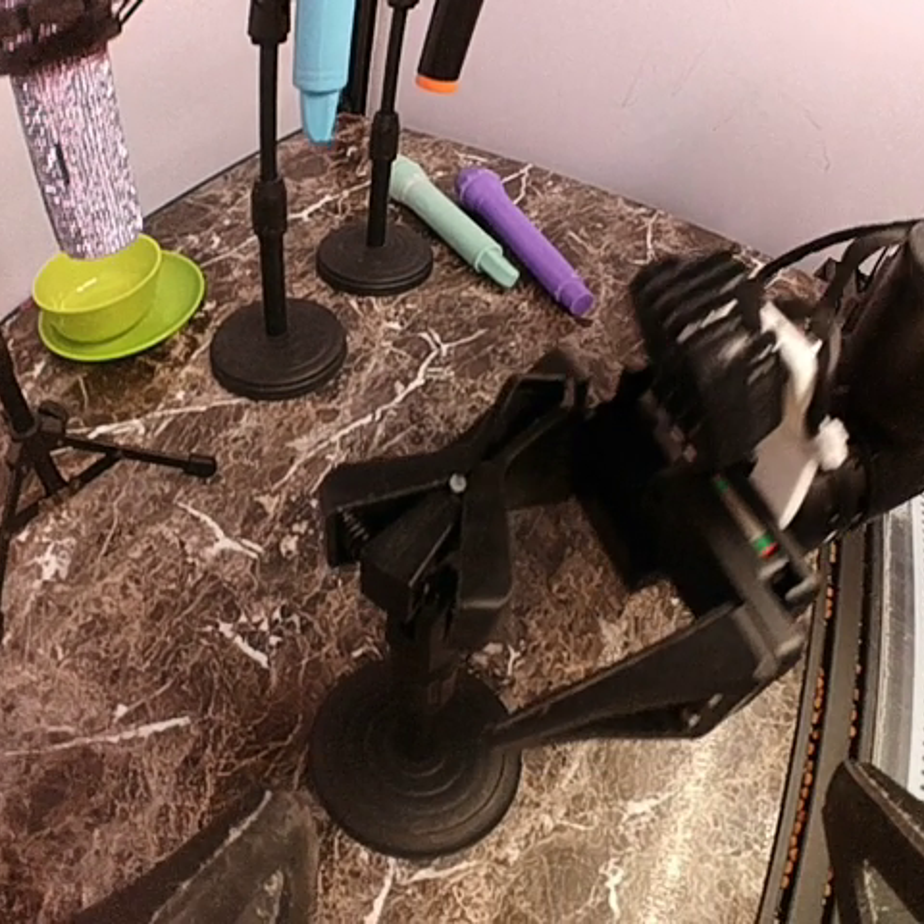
The clip stand at [276, 360] lies at roughly 0.450 m from the camera.
To line the gripper up with the clip stand at [276, 360], it needs to move 0.211 m to the left.
